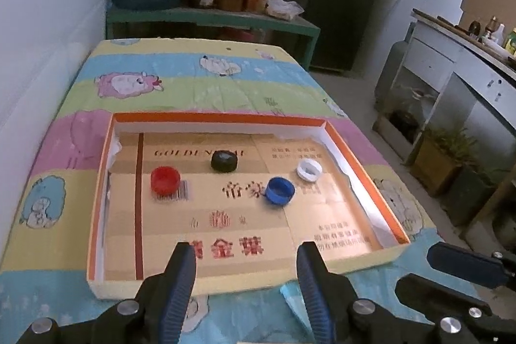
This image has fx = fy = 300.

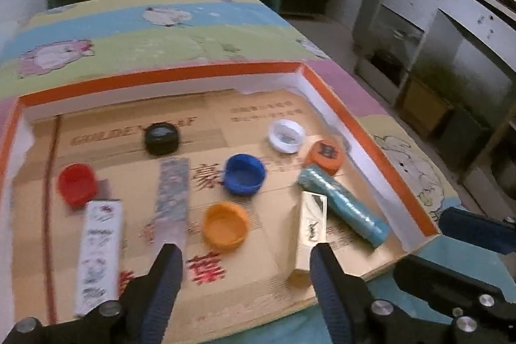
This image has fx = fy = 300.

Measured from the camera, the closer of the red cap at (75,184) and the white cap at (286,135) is the red cap.
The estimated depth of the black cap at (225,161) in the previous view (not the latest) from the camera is 13.0 in.
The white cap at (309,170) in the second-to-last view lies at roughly 14.3 in from the camera.
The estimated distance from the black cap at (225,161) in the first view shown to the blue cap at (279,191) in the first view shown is 2.7 in.
